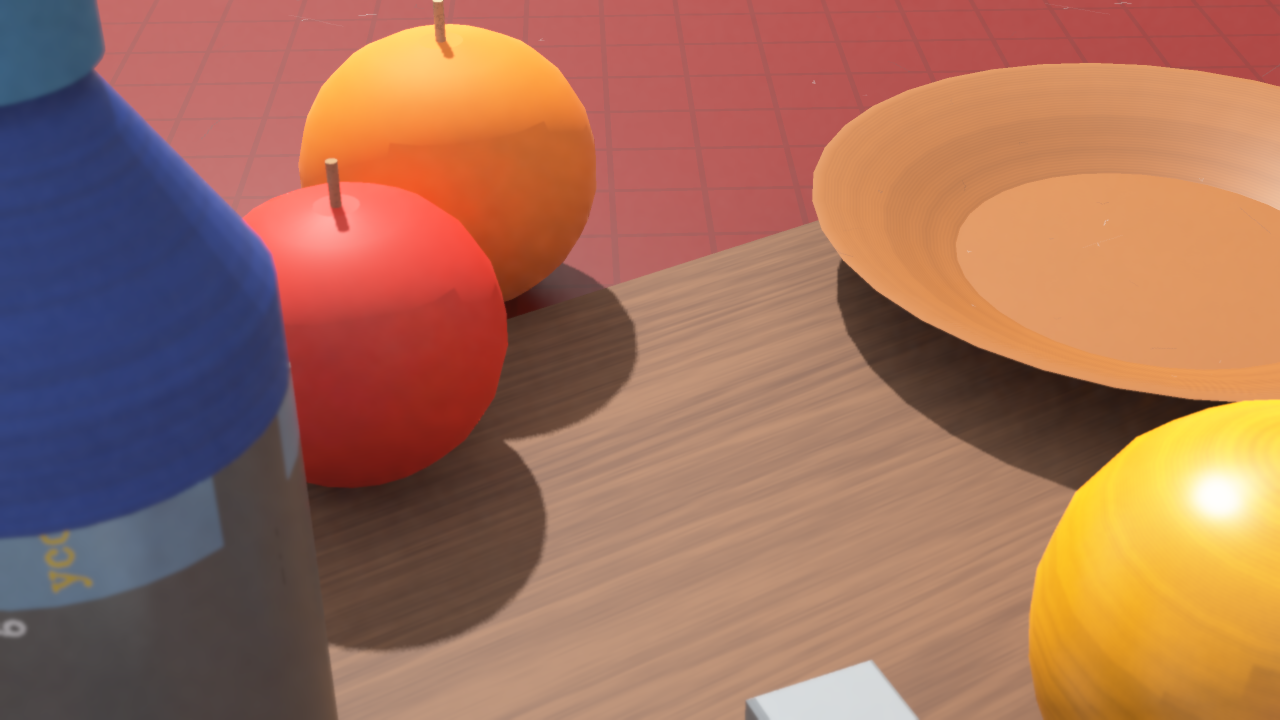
Which is farther away in this picture, the point at x=117, y=72 or the point at x=510, y=316?
The point at x=117, y=72.

I'd like the distance from the camera to the point at x=1263, y=195. Report lengths in m. No need to be exact.
0.48 m.

At what distance from the camera does the point at x=79, y=594 appear in m? No need to be exact.
0.22 m.

Distance from the point at x=1263, y=195 to the point at x=1141, y=216 in m? No need to be exact.
0.04 m.

How far back from the lens is the point at x=325, y=471 in m? No need to be exact.
0.35 m.

Estimate the camera's range to the point at x=514, y=382. Report lengths in m. No need to be exact.
0.41 m.

